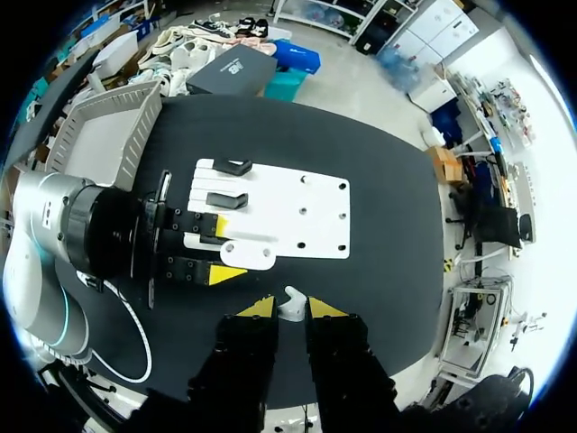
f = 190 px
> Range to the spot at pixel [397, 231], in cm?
~40.4 cm
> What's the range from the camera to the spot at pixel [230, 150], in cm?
~32.7 cm
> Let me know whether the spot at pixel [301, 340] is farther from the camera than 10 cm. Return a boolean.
true
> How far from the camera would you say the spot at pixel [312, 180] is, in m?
~0.352 m
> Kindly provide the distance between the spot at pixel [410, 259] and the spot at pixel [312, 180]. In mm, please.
~315 mm
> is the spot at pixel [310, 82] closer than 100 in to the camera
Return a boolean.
true
